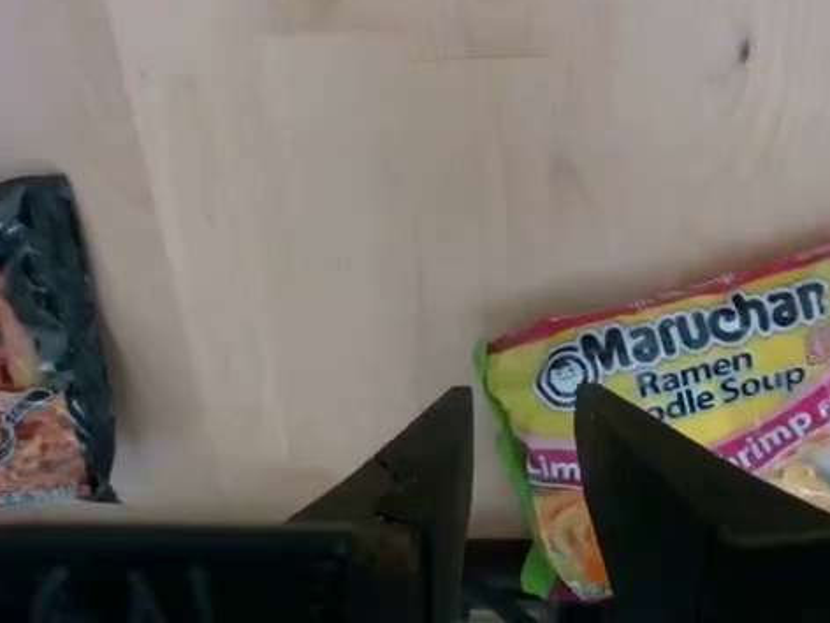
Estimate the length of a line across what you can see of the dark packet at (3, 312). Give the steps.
Physical span ~ 11.6 cm
Edges: (0, 183), (9, 501)
Span in pixels = sqrt((9 - 0)**2 + (501 - 183)**2) = 318 px
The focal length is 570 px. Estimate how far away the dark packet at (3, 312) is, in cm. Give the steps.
Distance from the camera = focal length * physical span / span in pixels = 570 * 11.6 / 318 = 20.8 cm
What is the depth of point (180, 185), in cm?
19.5
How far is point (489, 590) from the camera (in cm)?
23.4
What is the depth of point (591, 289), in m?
0.201
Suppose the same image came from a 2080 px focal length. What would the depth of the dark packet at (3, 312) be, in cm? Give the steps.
Distance from the camera = focal length * physical span / span in pixels = 2080 * 11.6 / 318 = 75.9 cm
